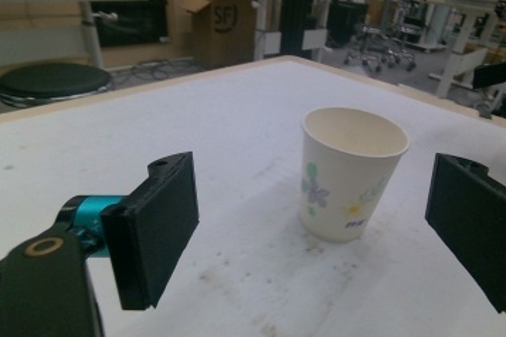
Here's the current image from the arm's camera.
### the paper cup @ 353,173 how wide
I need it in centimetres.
about 5.8 cm

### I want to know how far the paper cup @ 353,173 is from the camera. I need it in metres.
about 0.187 m

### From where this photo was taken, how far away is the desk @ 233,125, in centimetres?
about 36.8 cm

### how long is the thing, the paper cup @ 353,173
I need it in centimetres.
about 9.8 cm

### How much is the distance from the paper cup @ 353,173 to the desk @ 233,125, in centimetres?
about 21.5 cm

